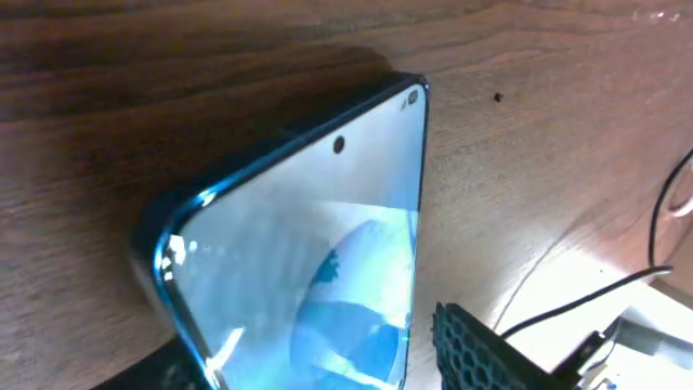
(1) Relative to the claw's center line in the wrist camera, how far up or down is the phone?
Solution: 32 millimetres up.
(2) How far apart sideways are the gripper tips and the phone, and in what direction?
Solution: 13 millimetres to the left.
